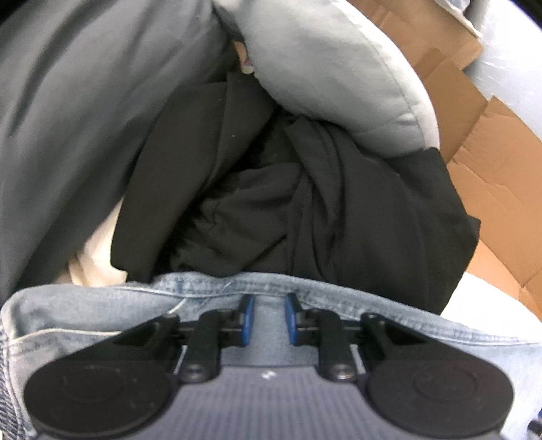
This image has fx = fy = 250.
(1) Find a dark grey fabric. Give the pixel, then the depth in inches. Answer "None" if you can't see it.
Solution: (68, 118), 3.4 in
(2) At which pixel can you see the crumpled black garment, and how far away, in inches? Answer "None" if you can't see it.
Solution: (271, 203), 5.7 in
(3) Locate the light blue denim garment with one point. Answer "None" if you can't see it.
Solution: (102, 315)
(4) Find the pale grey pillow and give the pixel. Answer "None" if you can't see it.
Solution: (332, 74)
